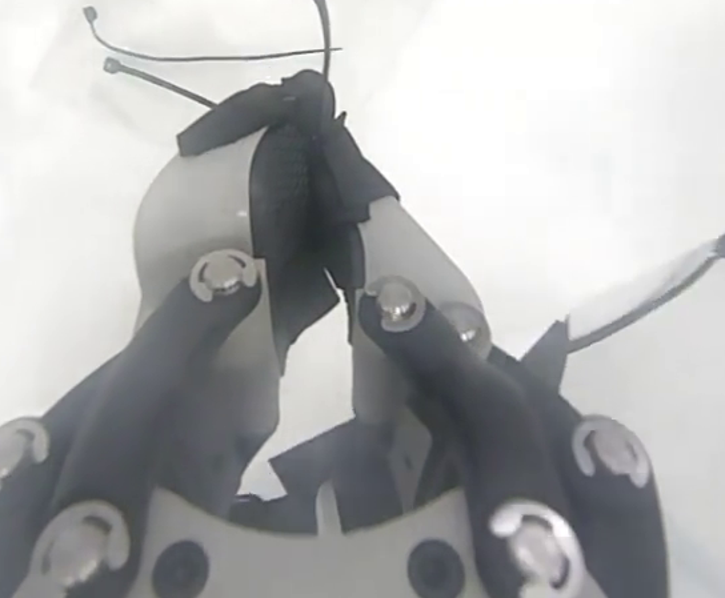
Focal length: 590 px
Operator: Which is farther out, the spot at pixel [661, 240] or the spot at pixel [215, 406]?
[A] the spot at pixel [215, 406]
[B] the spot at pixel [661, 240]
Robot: [B]
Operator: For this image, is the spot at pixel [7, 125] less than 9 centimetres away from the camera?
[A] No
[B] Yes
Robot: [A]
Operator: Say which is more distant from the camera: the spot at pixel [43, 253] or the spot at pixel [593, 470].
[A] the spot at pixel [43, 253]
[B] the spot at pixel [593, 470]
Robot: [A]
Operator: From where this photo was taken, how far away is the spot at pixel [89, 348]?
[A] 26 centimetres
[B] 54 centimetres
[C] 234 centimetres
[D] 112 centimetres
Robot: [A]
